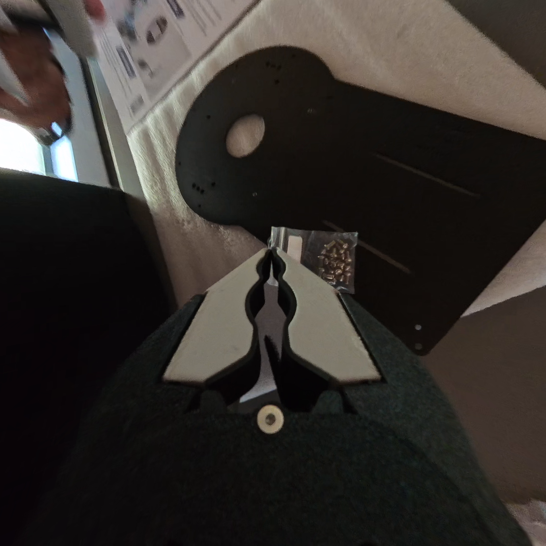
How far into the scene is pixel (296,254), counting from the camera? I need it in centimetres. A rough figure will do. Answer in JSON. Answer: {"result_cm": 15}
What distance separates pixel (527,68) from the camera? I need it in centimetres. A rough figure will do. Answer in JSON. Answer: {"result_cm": 13}
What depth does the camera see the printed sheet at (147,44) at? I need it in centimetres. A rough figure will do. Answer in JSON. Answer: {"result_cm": 28}
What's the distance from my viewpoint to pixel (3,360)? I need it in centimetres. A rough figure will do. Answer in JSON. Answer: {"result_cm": 13}
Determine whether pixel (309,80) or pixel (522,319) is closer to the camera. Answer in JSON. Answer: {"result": "pixel (522,319)"}
